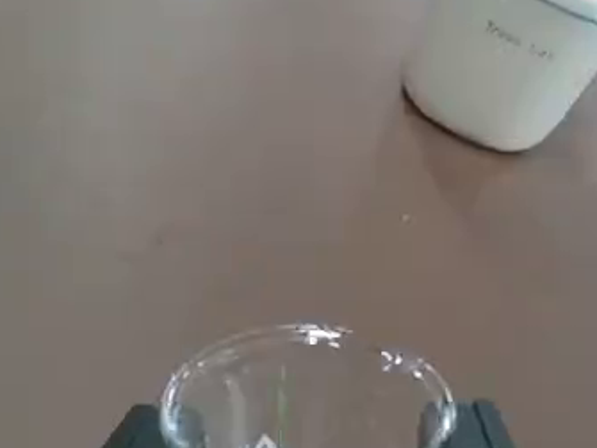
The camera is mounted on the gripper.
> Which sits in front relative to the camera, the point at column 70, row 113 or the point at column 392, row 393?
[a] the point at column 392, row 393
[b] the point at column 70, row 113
[a] the point at column 392, row 393
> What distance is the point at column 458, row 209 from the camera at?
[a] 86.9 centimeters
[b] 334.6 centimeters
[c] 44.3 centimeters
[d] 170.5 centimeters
[c] 44.3 centimeters
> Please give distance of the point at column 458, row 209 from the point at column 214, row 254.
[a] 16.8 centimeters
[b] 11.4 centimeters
[a] 16.8 centimeters
